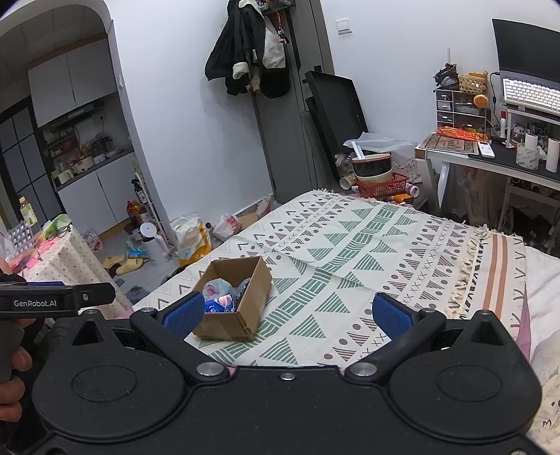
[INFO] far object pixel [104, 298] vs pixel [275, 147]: Pixel [275, 147]
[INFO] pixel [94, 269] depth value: 82.0 cm
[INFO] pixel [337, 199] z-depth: 101.4 cm
